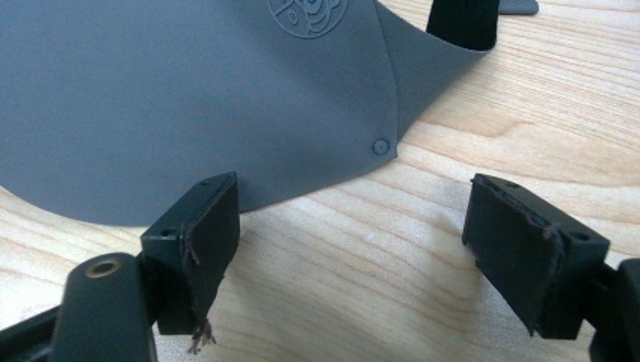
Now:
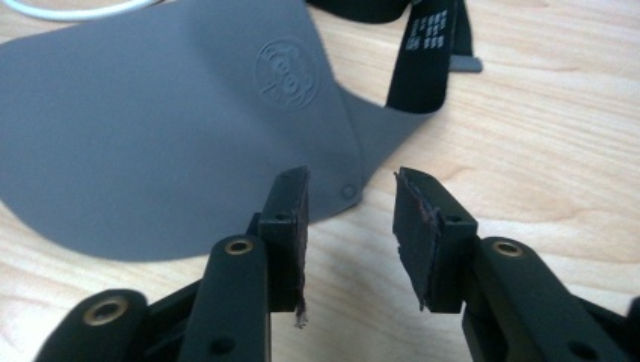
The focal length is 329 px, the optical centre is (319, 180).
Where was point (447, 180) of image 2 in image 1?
[499, 136]
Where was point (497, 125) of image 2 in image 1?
[558, 74]
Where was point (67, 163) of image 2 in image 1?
[41, 106]
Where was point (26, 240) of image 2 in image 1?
[1, 201]
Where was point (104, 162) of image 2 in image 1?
[86, 104]
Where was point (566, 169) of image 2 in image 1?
out of view
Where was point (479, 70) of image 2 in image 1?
[533, 11]
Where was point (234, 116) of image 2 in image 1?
[242, 47]
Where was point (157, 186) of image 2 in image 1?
[149, 135]
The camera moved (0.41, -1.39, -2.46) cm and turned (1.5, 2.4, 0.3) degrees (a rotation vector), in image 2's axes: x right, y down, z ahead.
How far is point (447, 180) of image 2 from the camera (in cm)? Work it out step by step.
Match in image 1: (499, 136)
Lens distortion: small
Without the rotation = (499, 136) rotated by (-1.5, -2.4, -0.3) degrees = (481, 145)
Parallax in y = 145 - 180 = -35 px
Pixels from centre = 145 - 180 = -35 px
Depth = (focal length * move down - pixels from centre * move ahead) / parallax = (329 * (-1.39) - (-35) * (-2.46)) / (-35) = (-457.31 - 86.1) / (-35) = -543.41 / (-35) = 15.5 cm
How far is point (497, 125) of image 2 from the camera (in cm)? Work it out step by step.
Match in image 1: (558, 74)
Lens distortion: small
Without the rotation = (558, 74) rotated by (-1.5, -2.4, -0.3) degrees = (535, 85)
Parallax in y = 85 - 125 = -40 px
Pixels from centre = 85 - 180 = -95 px
Depth = (focal length * move down - pixels from centre * move ahead) / parallax = (329 * (-1.39) - (-95) * (-2.46)) / (-40) = (-457.31 - 233.7) / (-40) = -691.01 / (-40) = 17.3 cm
